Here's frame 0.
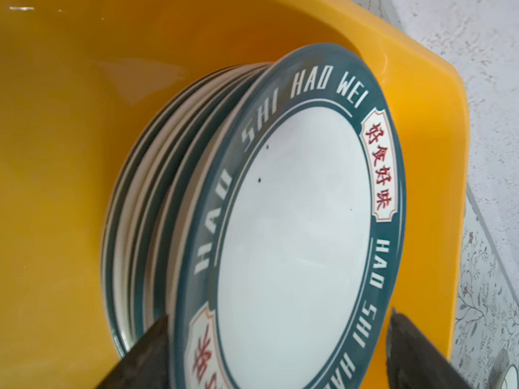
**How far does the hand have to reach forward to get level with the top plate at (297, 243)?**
0.056 metres

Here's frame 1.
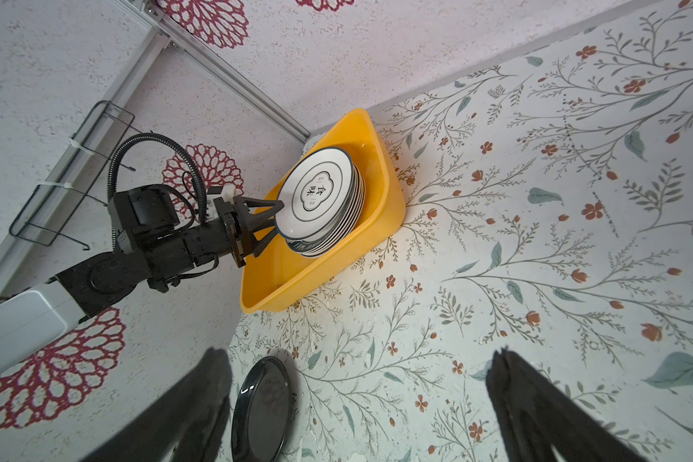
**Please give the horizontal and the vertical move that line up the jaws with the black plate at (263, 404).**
left by 0.161 metres, down by 0.368 metres

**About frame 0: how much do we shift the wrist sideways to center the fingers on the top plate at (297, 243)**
right by 0.008 metres

